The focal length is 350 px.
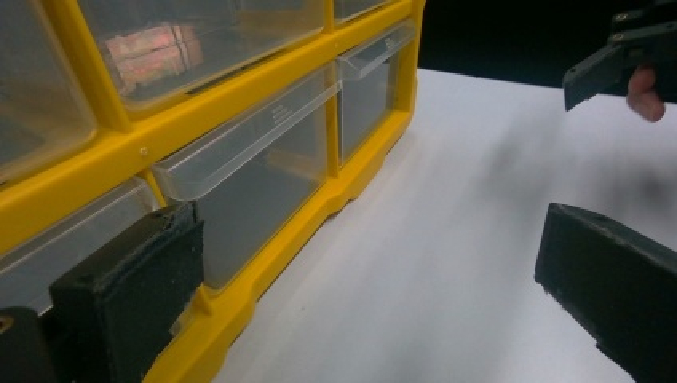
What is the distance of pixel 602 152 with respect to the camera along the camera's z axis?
302 mm

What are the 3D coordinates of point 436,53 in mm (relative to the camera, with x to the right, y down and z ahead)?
(158, -222, 555)

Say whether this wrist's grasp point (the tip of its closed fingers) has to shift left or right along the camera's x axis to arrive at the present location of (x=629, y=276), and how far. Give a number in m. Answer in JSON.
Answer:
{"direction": "right", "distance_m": 0.042}

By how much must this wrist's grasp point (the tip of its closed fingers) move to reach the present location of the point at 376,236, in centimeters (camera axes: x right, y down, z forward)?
(1.5, 2.3, 11.8)

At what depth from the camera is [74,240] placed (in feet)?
0.301

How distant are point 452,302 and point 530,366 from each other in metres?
0.046

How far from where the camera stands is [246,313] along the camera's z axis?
6.77 inches

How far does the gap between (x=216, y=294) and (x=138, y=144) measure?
0.089 meters

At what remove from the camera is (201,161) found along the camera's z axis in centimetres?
12.2

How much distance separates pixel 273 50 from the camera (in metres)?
0.150

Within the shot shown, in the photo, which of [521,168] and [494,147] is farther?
[494,147]

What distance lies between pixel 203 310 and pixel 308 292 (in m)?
0.061

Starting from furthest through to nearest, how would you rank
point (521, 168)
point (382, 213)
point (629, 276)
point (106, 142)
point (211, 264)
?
point (521, 168), point (382, 213), point (211, 264), point (106, 142), point (629, 276)

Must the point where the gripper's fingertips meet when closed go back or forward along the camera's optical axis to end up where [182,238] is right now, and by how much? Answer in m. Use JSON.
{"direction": "back", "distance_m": 0.034}

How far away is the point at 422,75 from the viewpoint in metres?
0.445

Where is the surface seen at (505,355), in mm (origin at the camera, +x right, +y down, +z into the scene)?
(82, 81, 169)

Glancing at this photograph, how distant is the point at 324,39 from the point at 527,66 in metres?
0.448

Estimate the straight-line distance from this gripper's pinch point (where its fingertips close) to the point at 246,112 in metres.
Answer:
0.067

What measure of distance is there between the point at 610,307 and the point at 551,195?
0.734ft

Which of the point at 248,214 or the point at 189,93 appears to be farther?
the point at 248,214

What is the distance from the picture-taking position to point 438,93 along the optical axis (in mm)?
404

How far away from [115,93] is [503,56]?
54.9 centimetres

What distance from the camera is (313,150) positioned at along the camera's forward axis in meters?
0.214

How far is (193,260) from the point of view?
8.4 cm

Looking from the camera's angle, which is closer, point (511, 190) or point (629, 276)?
point (629, 276)

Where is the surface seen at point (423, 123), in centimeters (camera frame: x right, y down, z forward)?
(8.6, -6.8, 34.8)

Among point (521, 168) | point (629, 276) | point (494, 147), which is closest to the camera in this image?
point (629, 276)
